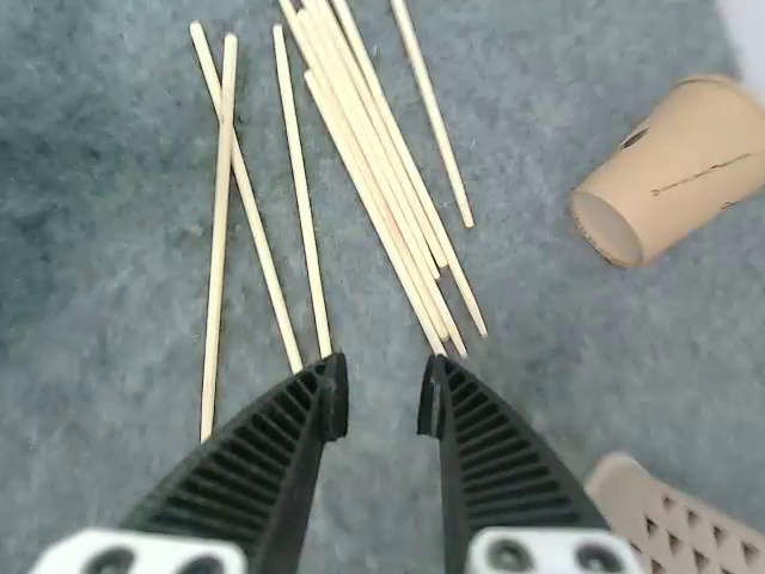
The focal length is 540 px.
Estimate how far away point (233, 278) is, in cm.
25.9
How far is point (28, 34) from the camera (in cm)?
22.9
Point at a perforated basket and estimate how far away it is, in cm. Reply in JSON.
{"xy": [678, 535], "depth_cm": 26.8}
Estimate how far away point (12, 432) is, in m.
0.235
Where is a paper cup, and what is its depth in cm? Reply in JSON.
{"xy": [691, 160], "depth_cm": 26.8}
